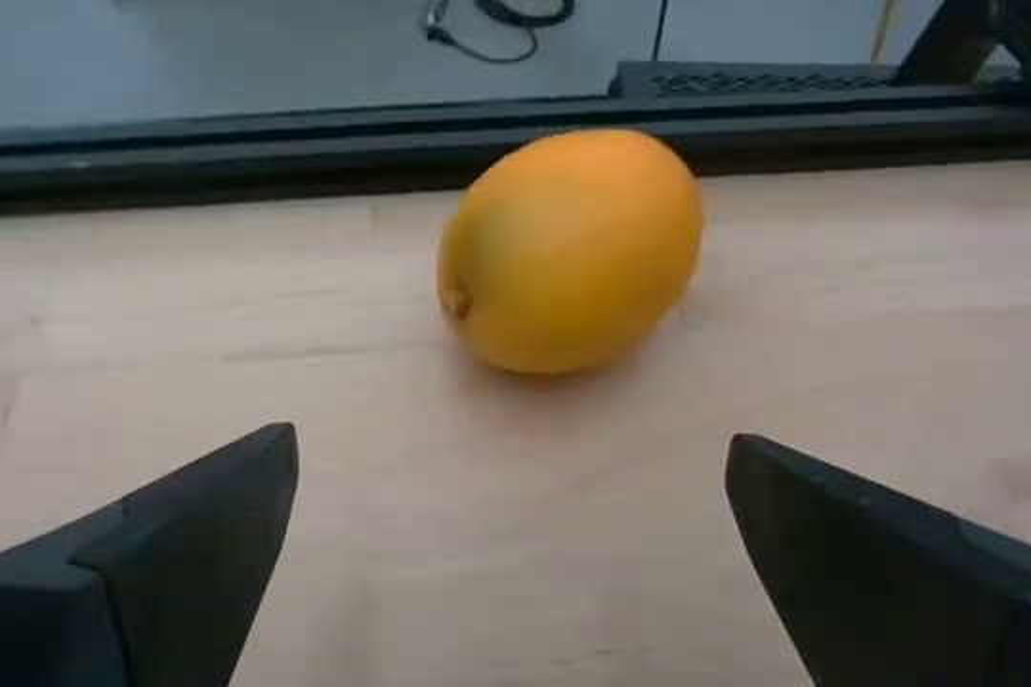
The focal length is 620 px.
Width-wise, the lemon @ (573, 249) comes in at 65 mm.
